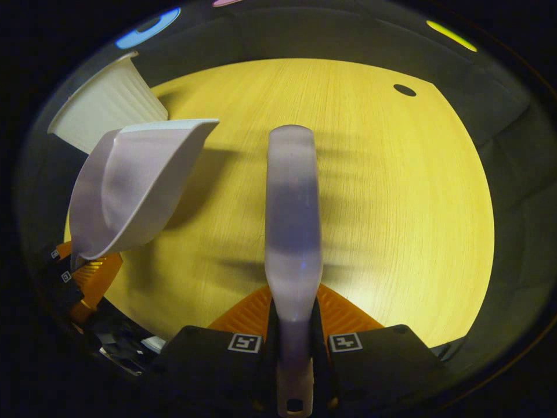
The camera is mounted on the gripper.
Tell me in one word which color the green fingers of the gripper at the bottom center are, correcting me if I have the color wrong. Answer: Orange
Estimate the true distance between the spot at (x=359, y=128) and the point at (x=382, y=191). Answer: 9.4 cm
Does the camera see the spot at (x=167, y=249) at a greater distance than the spot at (x=414, y=204)? True or false? Answer: true
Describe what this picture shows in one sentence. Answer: A fisheye view shows a gripper with orange fingers holding a long, pale handled object over a yellowish wood-grain table, with a second gripper holding a pale scoop-shaped object near a white ribbed container on the left.
So how far away from us is the spot at (x=243, y=229) in this picture? Answer: 17.6 cm
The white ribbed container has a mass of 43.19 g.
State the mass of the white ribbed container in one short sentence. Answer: The white ribbed container has a mass of 43.19 g.
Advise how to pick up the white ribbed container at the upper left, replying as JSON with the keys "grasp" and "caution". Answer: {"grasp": "close the fingers gently on its ribbed sides", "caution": "avoid bumping the scoop-shaped object in front of it"}
how far away is the point at (x=382, y=191) from the camera in this shot Answer: 16.1 cm
